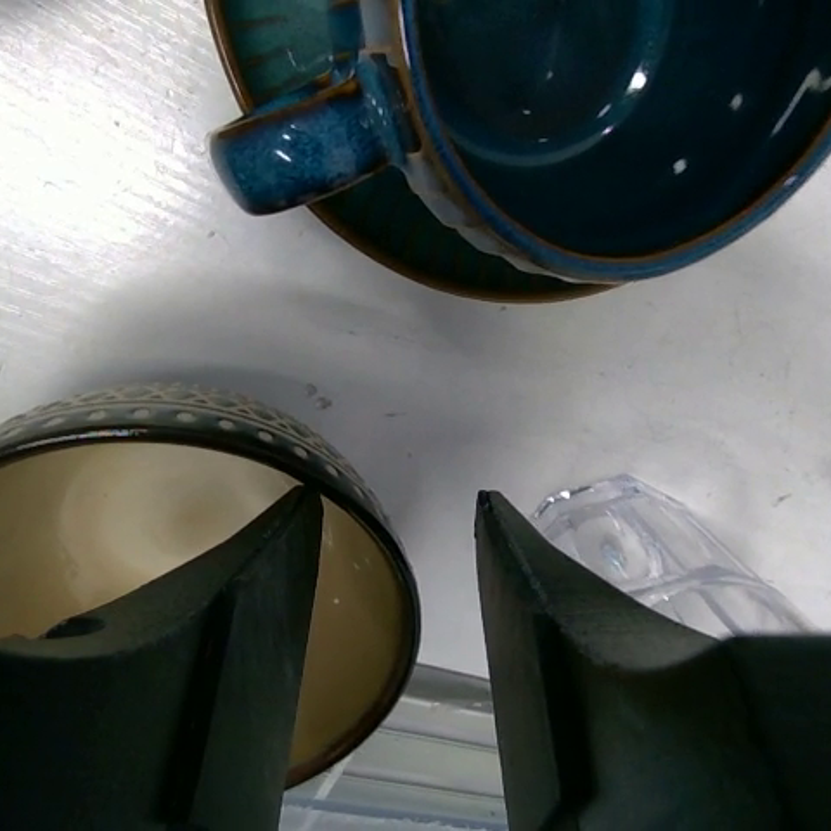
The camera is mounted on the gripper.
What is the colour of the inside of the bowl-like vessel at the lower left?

Cream to tan

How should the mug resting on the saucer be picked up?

It should be grasped gently but securely by its handle and lifted without knocking it against the saucer.

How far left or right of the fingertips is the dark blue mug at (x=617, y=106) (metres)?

0.049 right

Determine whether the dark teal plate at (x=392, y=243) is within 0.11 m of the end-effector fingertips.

Yes

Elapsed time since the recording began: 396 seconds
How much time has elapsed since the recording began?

396 seconds

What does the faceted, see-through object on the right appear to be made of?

Clear plastic or glass

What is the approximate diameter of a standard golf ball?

A standard golf ball is approximately 43 millimetres in diameter.

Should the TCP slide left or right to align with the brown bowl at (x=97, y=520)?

left

